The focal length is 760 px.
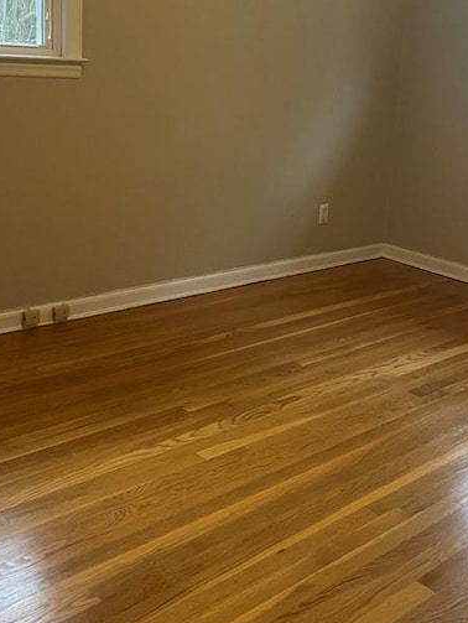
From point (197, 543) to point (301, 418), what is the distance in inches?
31.7

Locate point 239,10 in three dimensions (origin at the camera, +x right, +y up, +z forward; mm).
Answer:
(25, 1538, 3783)

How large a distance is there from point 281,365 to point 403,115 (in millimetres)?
2259

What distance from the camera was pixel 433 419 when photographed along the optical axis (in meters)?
2.89

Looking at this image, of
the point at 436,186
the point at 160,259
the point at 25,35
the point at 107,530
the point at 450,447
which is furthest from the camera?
the point at 436,186

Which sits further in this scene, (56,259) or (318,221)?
(318,221)

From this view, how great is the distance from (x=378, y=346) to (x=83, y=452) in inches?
60.8

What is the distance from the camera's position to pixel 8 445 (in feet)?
8.56

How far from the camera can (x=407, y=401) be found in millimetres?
3019

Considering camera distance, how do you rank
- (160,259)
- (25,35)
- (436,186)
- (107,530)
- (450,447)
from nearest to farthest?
(107,530), (450,447), (25,35), (160,259), (436,186)

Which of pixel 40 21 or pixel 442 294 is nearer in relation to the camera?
pixel 40 21

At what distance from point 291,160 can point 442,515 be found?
2.49 m

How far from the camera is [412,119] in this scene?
471 cm

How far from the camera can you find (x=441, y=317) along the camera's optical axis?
3.98m

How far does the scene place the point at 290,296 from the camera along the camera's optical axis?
420 centimetres

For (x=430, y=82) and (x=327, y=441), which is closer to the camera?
(x=327, y=441)

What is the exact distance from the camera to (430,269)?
481 cm

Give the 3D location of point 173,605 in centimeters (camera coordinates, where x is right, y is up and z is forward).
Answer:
(-14, -71, 195)

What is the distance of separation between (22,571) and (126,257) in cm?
199

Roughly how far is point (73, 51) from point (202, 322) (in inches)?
54.5

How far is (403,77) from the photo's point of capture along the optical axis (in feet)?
15.4

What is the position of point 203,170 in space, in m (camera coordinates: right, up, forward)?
(-0.16, 0.74, 3.94)

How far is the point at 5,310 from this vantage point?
3474 millimetres
